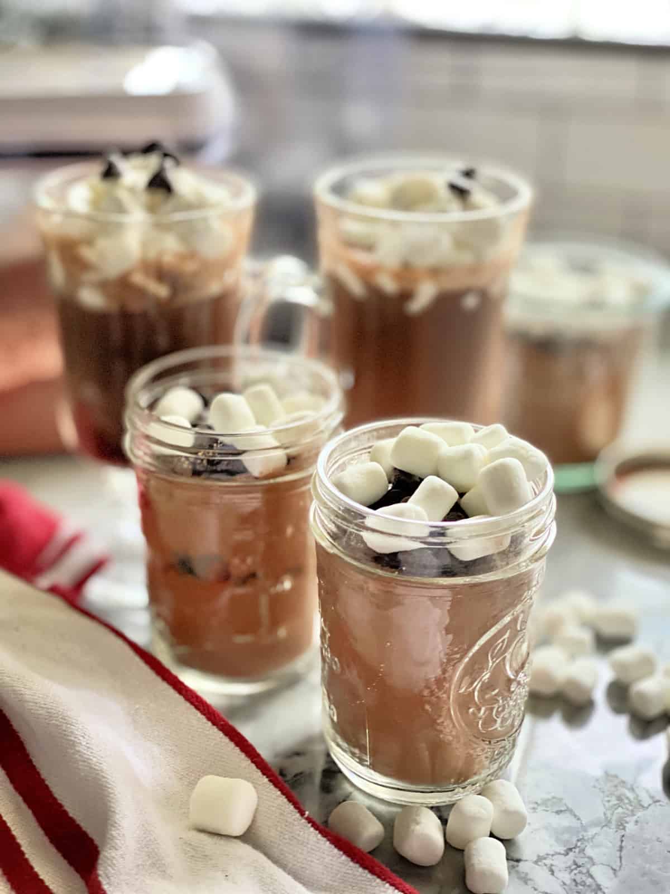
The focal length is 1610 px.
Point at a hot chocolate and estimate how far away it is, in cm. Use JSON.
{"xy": [137, 272], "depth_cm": 53.2}
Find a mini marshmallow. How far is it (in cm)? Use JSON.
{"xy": [223, 805], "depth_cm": 43.9}
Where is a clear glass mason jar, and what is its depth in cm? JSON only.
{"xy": [424, 636], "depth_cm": 43.3}
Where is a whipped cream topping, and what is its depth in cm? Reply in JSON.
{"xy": [146, 186], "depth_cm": 54.0}
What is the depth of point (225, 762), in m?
0.46
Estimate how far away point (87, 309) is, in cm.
54.2
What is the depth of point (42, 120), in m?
0.60
